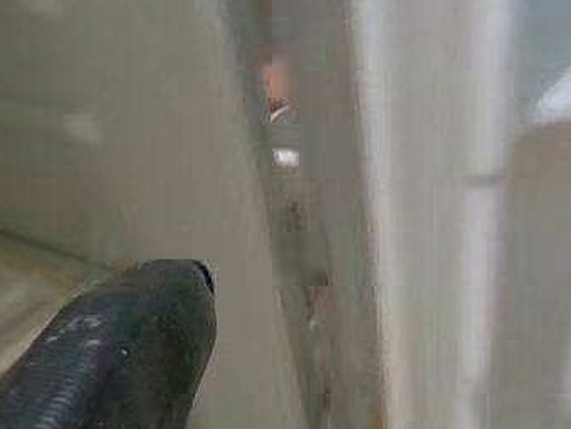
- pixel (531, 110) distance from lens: 22 cm
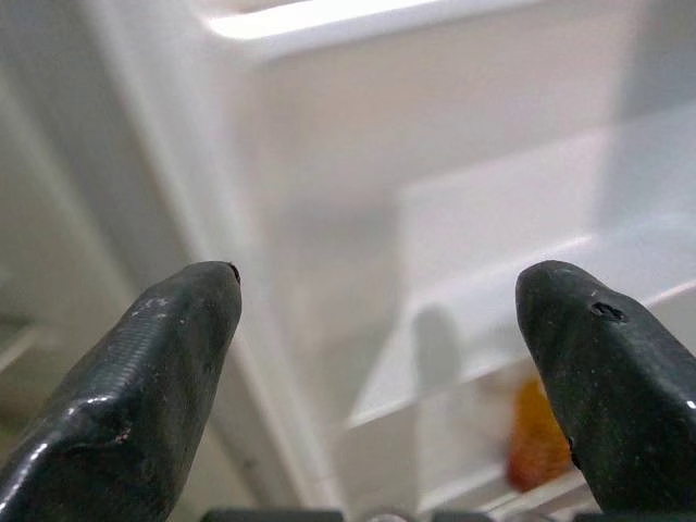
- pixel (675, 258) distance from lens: 31 cm
